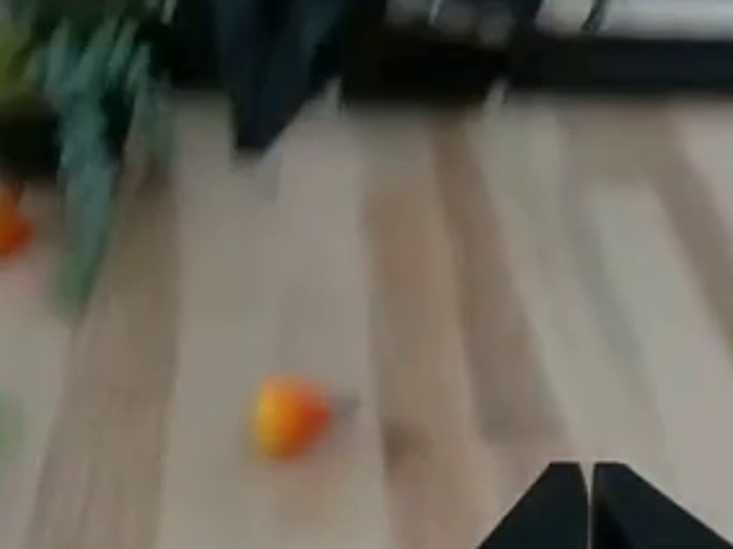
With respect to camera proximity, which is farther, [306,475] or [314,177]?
[314,177]

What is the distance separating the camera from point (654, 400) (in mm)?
375

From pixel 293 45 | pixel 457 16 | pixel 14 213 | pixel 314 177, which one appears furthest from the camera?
pixel 314 177

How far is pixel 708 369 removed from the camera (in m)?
0.389

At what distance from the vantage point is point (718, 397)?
376 mm

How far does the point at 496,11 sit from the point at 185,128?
272mm

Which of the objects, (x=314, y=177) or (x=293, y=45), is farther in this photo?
(x=314, y=177)

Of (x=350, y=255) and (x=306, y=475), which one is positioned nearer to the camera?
(x=306, y=475)

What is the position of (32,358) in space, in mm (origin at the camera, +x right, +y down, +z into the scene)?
(-145, 38, 399)

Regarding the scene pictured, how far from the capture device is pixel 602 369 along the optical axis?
39.0 centimetres

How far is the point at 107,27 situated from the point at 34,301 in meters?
0.146

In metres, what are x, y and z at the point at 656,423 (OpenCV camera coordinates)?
(0.132, 0.067, 0.364)

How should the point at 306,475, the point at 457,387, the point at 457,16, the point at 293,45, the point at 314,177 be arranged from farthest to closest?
the point at 314,177 → the point at 457,387 → the point at 306,475 → the point at 457,16 → the point at 293,45

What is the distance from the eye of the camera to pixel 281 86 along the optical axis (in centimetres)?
29.0

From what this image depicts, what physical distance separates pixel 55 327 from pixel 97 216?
0.066 metres

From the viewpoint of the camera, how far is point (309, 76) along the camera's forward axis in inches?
11.88

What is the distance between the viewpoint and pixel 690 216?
483 mm

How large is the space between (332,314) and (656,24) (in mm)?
397

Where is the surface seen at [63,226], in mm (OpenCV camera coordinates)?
(-152, -23, 469)

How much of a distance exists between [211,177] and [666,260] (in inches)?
10.27

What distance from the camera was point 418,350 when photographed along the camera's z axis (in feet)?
1.313

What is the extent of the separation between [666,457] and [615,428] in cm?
2.6

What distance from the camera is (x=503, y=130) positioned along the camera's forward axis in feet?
1.806
